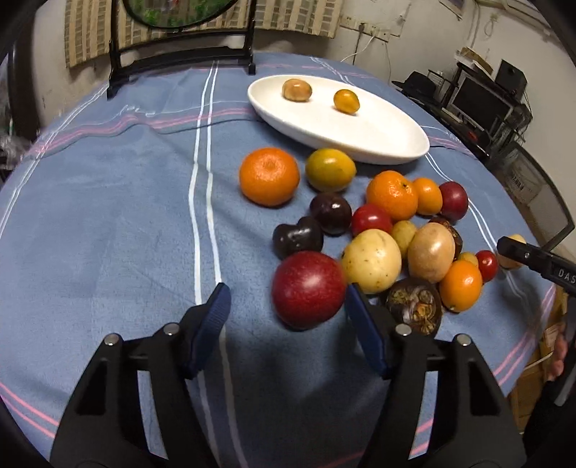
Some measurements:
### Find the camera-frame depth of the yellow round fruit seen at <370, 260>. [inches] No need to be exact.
4 inches

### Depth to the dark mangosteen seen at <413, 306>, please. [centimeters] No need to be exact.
11 centimeters

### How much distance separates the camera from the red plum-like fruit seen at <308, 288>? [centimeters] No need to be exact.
10 centimeters

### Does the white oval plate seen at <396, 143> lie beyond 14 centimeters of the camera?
yes

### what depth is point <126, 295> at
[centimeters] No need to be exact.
10 centimeters

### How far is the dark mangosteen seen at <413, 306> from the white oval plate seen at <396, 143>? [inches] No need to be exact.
10 inches

